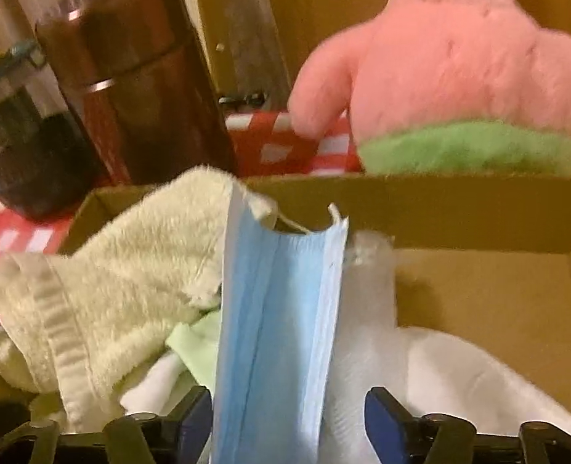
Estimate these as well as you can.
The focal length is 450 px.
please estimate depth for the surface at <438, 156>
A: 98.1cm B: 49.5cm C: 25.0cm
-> C: 25.0cm
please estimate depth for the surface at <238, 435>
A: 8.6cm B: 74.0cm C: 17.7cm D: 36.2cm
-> C: 17.7cm
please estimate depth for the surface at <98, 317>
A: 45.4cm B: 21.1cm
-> B: 21.1cm
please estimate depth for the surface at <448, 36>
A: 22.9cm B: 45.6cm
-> A: 22.9cm
